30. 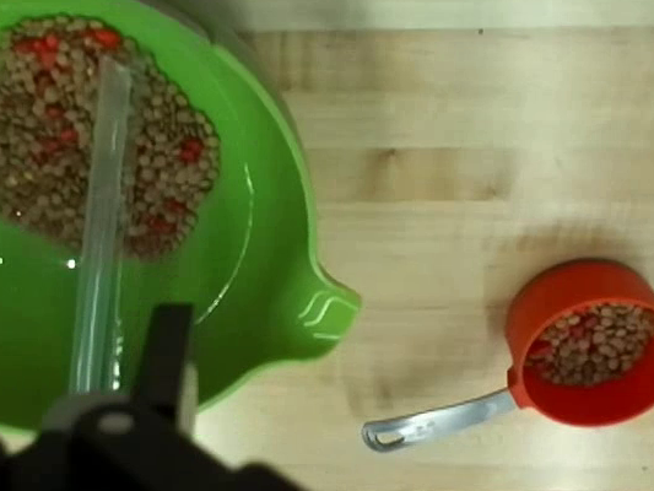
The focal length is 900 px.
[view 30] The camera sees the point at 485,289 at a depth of 43 cm.
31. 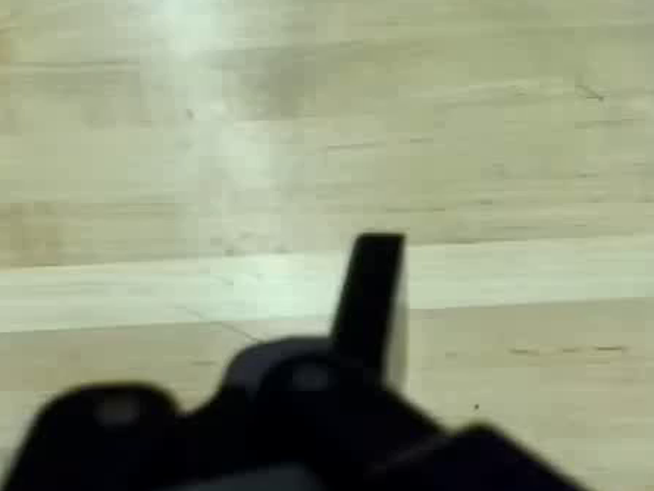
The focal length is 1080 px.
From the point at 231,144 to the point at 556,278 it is 13 cm.
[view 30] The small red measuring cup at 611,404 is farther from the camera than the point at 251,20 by 8 cm.
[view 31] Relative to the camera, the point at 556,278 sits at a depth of 39 cm.
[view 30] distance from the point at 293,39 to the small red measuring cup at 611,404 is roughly 23 cm
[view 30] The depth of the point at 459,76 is 37 cm.
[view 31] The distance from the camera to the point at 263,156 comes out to 39 cm.
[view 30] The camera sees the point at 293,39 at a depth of 36 cm.
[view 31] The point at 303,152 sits 39 cm from the camera.
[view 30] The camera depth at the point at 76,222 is 39 cm.
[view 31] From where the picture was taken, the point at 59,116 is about 39 cm away.
